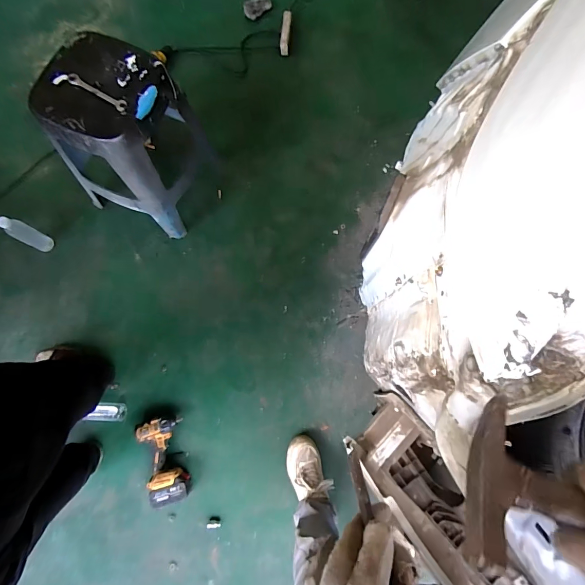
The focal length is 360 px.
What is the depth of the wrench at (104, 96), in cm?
88.2
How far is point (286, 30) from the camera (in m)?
1.468
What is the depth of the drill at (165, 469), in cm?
109.5
